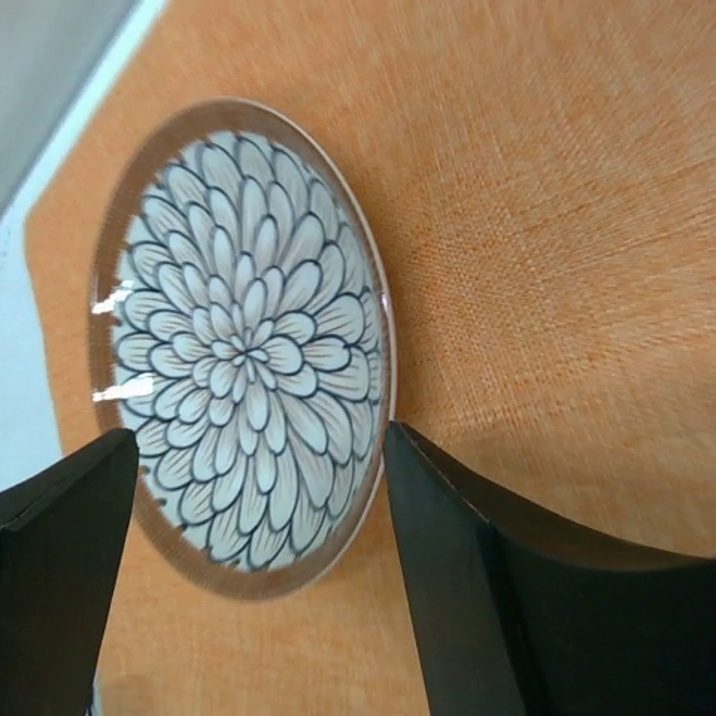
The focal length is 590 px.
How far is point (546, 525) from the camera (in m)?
0.082
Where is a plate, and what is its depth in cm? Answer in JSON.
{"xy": [242, 327], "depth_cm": 27.0}
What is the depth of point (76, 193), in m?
0.376
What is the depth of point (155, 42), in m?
0.298
